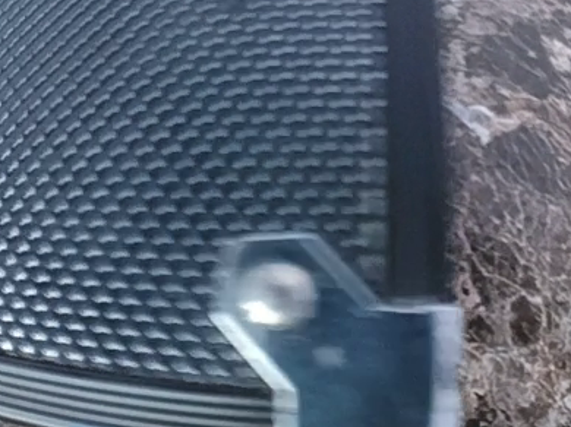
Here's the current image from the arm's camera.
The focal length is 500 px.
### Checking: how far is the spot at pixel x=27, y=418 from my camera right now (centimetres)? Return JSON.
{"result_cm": 4.5}

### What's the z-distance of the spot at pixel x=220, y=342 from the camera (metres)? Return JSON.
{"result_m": 0.044}

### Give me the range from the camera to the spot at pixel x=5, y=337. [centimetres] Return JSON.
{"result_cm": 4.7}

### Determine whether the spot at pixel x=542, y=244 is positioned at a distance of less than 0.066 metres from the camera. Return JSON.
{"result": false}

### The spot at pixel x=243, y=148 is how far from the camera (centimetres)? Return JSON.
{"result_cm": 4.8}

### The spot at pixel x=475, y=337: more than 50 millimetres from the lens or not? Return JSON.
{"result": true}

